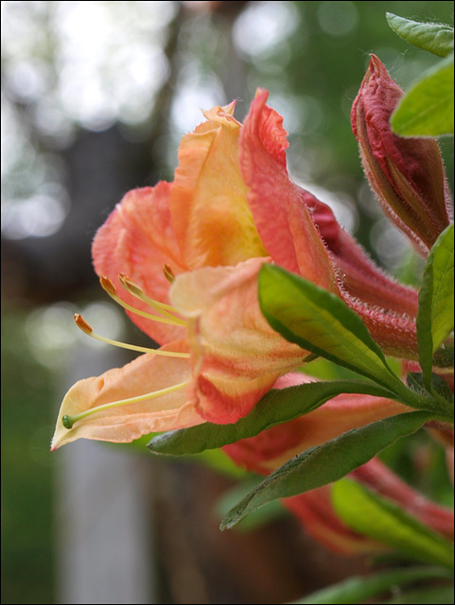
Query: Depth of the red-tinged bud scale at (x=400, y=163) from the viewer? [inches] Return JSON.
Result: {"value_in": 5.4}
Query: What depth does the camera see the green leaf at (x=259, y=416) at? [inches] Return JSON.
Result: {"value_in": 5.2}
Query: I'm curious how wide the red-tinged bud scale at (x=400, y=163) is. [inches] Return JSON.
Result: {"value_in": 0.4}
Query: The red-tinged bud scale at (x=400, y=163) length? [inches] Return JSON.
Result: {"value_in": 1.1}
Query: How long is the peach colored petal at (x=280, y=198) in reality? [inches] Return JSON.
Result: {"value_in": 1.0}
Query: Estimate the camera's range to the peach colored petal at (x=280, y=198). [inches] Return JSON.
Result: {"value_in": 4.9}
